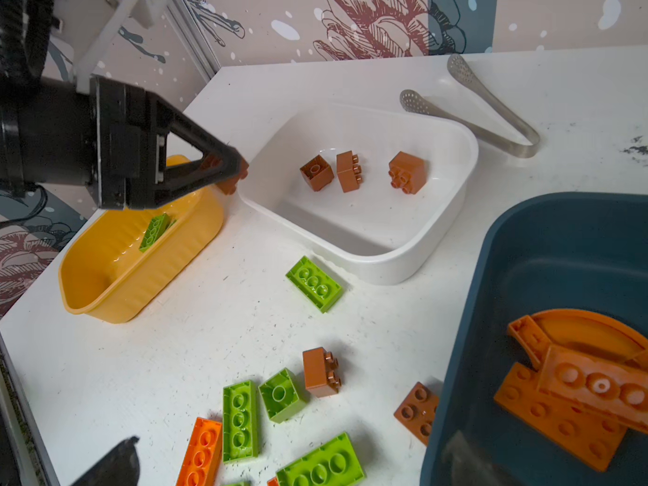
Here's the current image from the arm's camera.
For the next grasp on the dark teal plastic tub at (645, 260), shift left or shift right? Tell me briefly.
=> My answer: right.
What lateral offset do the fingertips have to make up to be aligned with the white container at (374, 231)? Use centimeters. Tell me briefly.
=> Around 9.0 cm right.
Is the green brick at (327, 471) to the gripper's left or to its right? Tell me briefly.
=> Looks like right.
Based on the wrist camera, what up or down move of the end effector aligns it with the green brick at (327, 471)? Use centimeters. Tell me briefly.
=> A correction of 14.2 cm down.
Tell me how much farther the gripper must advance to line up with the green brick at (327, 471). Use centimeters. Tell me briefly.
=> Approx. 8.6 cm.
How far should the end effector advance along its axis to be level with the white container? Use centimeters. Tell me briefly.
=> 27.0 cm.
